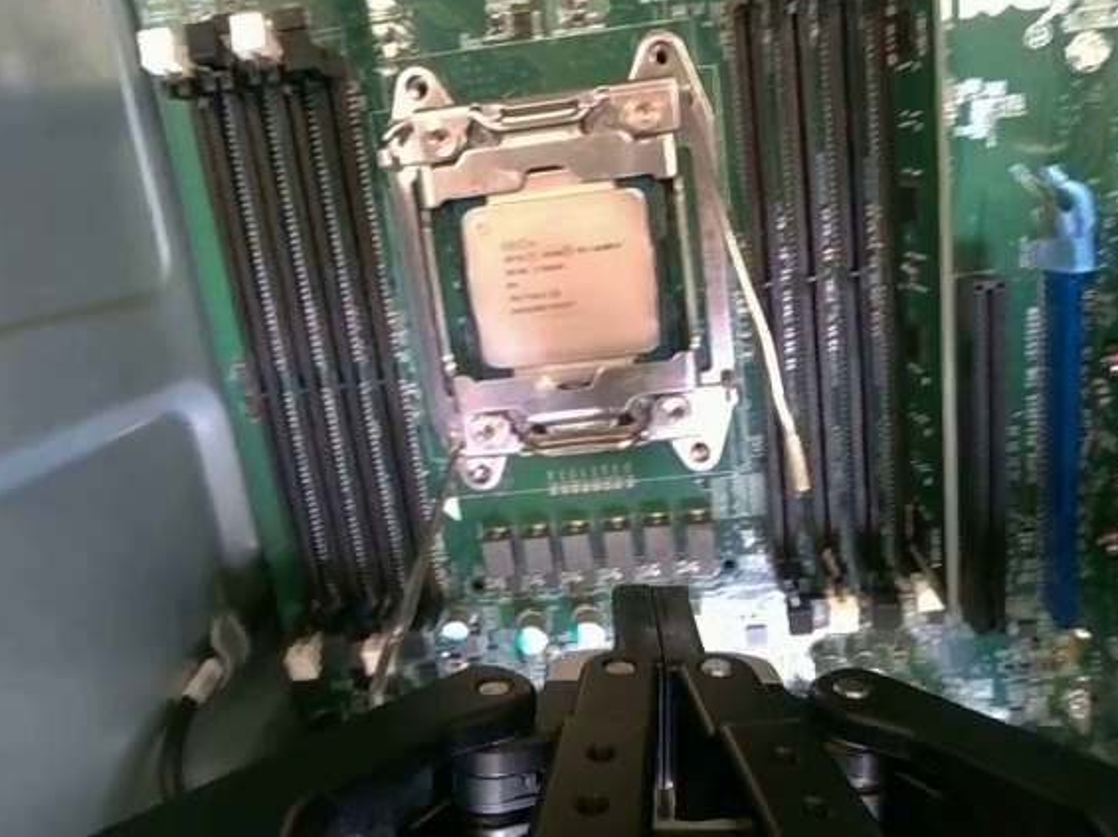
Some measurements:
- A box must be placed so both the cpu and the thin socket lever are to its left in the image. Which one should it sit just beside, the cpu or the thin socket lever?
= the thin socket lever
- If you scanned the image starting at its left edge, which would you reach last, the cpu or the thin socket lever?
= the thin socket lever
